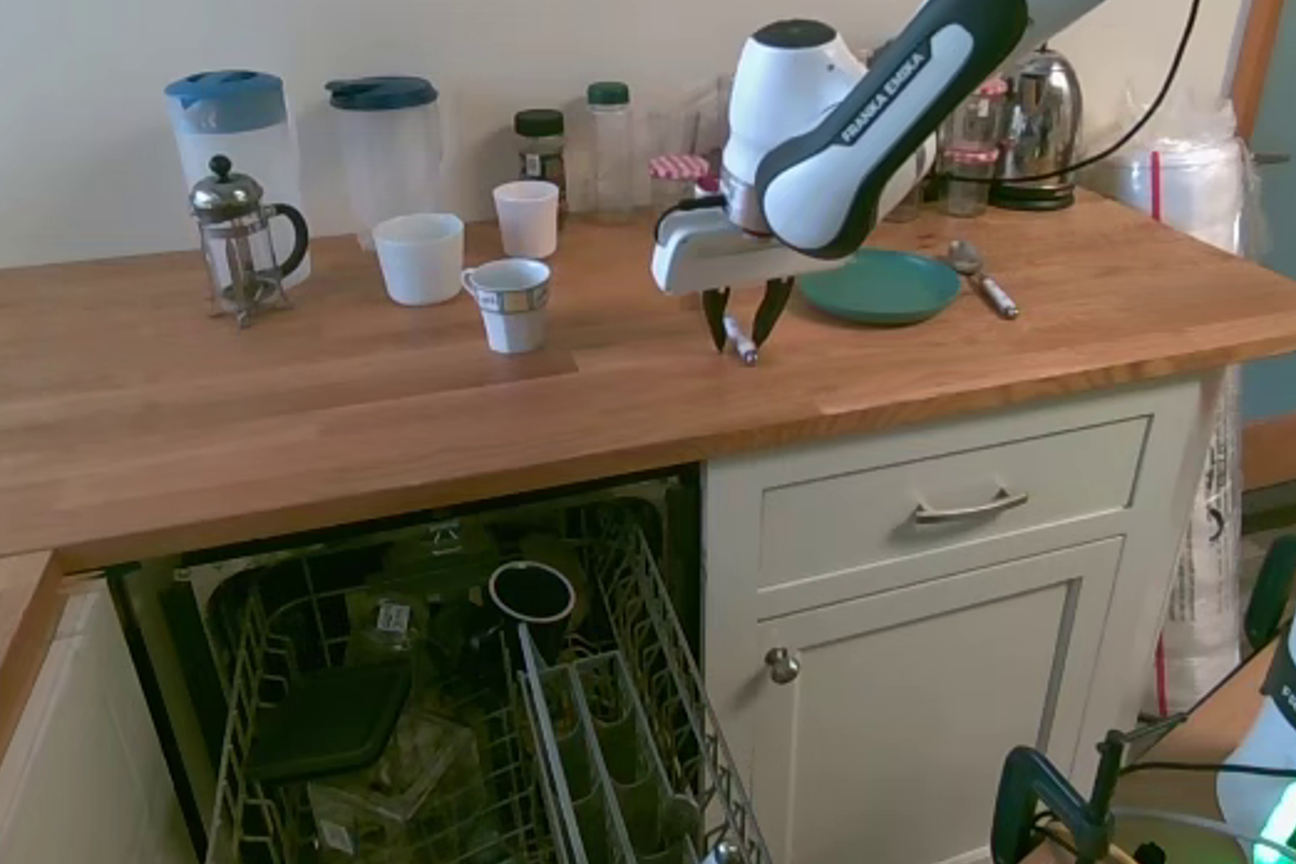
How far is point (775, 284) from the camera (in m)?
0.98
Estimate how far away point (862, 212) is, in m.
0.72
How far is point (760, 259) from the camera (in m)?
0.94
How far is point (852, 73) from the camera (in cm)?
79.2
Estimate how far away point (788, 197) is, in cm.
73.3
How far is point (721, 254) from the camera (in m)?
0.92
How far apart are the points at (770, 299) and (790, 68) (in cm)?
27.8
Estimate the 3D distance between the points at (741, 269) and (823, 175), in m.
0.23
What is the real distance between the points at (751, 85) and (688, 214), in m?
0.14
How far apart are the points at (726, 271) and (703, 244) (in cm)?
4.5
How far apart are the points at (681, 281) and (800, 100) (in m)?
0.21
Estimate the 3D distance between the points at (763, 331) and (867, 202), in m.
0.33
